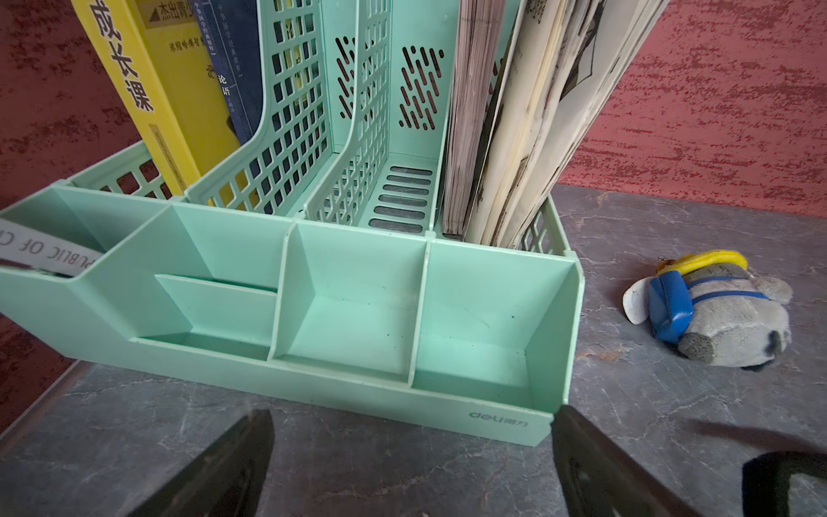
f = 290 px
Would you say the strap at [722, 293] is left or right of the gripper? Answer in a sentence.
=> With the gripper as reference, the strap at [722, 293] sits to the right.
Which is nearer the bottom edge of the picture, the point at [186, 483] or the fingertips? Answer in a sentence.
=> The point at [186, 483] is closer to the bottom edge than the fingertips.
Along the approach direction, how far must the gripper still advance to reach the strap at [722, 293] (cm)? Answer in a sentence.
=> Projected onto the approach axis, the distance from the fingertips to the strap at [722, 293] comes to 11 centimeters.
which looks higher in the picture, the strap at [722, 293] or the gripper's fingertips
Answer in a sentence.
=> The strap at [722, 293] is higher in the picture.
